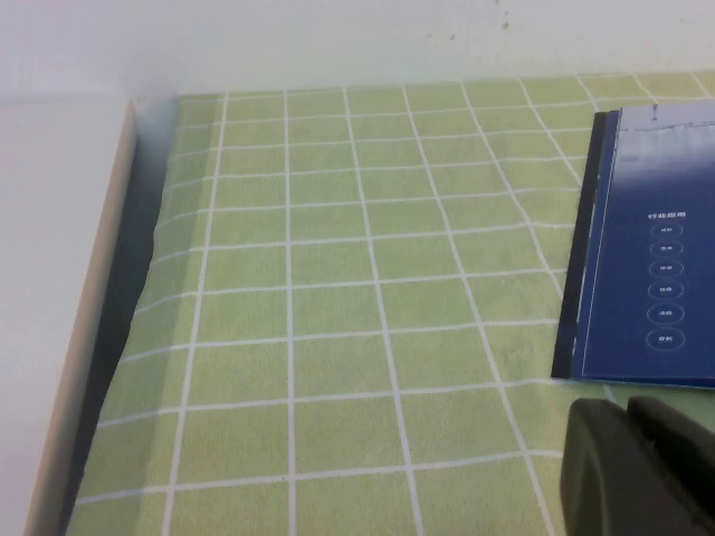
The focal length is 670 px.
1. Estimate how far from the lens the spot at pixel (x=596, y=259) is. In cm, please. Format: JSON
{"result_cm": 37.7}
2. Is the spot at pixel (x=253, y=449) in front of the spot at pixel (x=554, y=242), as seen from the camera? Format: JSON
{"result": true}
3. I'd like the distance from the camera to the spot at pixel (x=45, y=359). In cm, please. Format: JSON
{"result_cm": 33.4}
4. Is the spot at pixel (x=620, y=290) less than 82 cm out from the lens? Format: JSON
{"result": true}
